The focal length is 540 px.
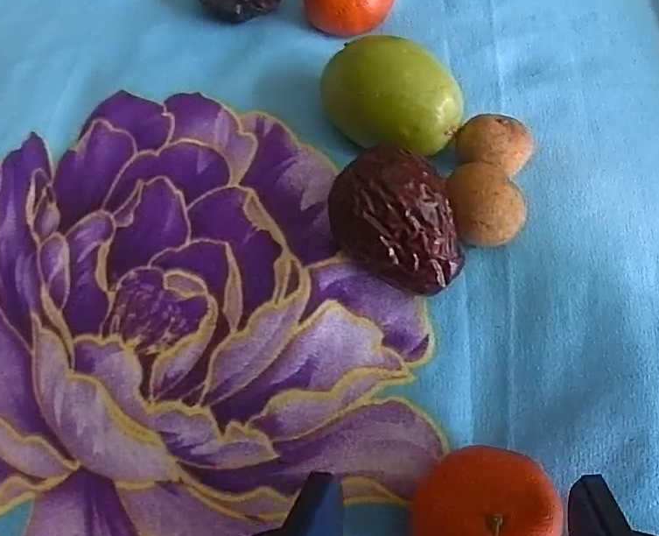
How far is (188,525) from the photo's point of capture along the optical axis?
5.07 inches

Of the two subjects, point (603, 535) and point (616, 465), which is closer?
point (603, 535)

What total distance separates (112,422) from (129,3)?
7.22 inches

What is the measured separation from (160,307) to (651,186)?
0.179m

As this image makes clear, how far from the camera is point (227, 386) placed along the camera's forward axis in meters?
0.145

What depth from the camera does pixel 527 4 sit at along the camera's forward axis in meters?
0.226

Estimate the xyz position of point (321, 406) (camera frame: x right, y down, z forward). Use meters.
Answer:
(-0.003, 0.038, 0.144)

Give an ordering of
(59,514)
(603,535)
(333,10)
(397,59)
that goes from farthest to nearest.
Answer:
(333,10)
(397,59)
(59,514)
(603,535)

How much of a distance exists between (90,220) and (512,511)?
6.09 inches

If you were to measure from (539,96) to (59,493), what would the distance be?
217 millimetres

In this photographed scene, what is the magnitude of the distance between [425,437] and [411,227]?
5.8cm

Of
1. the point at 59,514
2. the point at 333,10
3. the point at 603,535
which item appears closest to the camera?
the point at 603,535

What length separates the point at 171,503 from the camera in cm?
13.1

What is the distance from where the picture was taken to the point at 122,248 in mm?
164

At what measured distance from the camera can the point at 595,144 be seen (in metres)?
0.186

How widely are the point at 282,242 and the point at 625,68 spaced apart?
0.175 metres

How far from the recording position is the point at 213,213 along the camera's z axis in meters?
0.170

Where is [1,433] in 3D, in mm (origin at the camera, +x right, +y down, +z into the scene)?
(-103, 44, 137)

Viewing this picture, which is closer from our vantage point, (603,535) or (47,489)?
(603,535)

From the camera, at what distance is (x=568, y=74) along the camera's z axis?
8.03 inches

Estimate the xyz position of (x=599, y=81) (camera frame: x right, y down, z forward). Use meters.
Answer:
(0.112, -0.086, 0.203)

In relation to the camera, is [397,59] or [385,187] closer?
[385,187]

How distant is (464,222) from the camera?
15.6 cm
